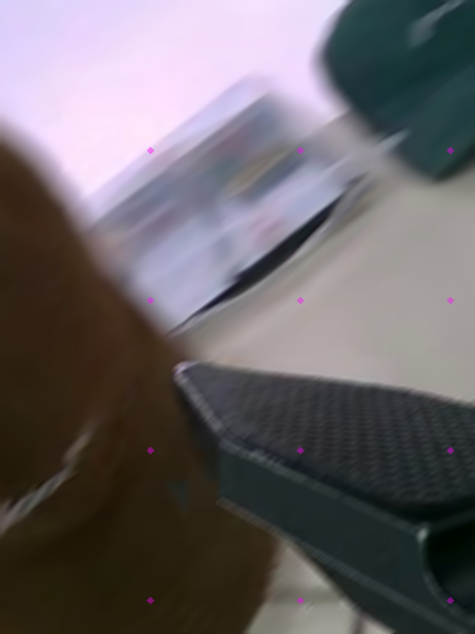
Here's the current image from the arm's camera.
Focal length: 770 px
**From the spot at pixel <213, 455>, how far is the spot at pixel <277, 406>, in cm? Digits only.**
0.9

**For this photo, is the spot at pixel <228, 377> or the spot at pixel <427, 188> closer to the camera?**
spot at pixel <228, 377>

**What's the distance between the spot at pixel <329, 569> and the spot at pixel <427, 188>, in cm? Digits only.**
48.3

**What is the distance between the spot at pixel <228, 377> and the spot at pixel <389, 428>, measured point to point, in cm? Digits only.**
2.6

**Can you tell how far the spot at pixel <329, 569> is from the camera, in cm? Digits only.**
7.5

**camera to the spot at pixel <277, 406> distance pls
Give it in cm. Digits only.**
8.7

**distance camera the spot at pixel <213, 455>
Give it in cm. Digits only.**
8.3

